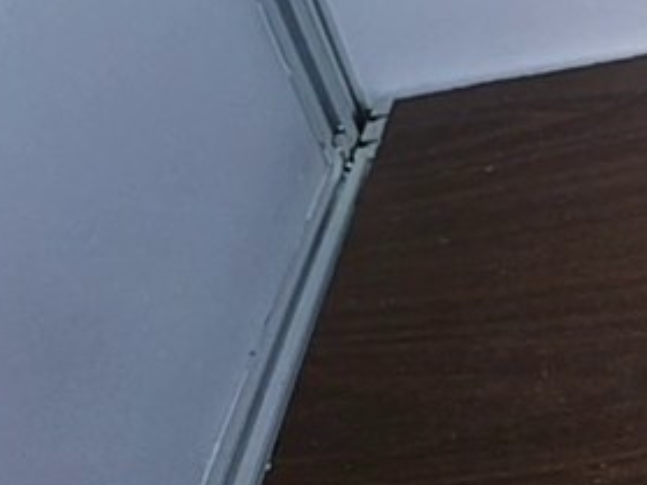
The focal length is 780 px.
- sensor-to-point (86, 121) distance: 12.4 inches
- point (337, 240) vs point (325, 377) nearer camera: point (325, 377)
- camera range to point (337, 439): 11.7 inches
